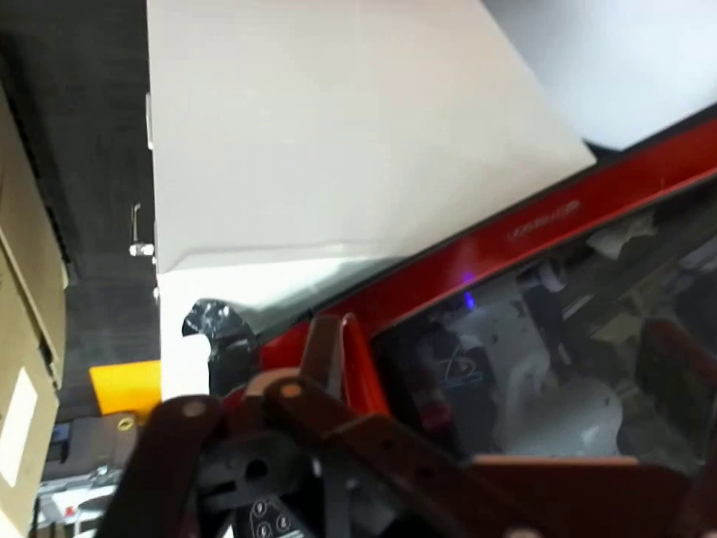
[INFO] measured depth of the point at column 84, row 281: 6.4 feet
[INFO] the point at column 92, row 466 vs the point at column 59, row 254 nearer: the point at column 59, row 254
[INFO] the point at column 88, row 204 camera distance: 5.5 feet
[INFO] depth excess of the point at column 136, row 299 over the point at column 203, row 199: 5.4 feet
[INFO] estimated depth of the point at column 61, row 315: 5.1 feet
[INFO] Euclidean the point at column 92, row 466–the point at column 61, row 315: 5.0 feet
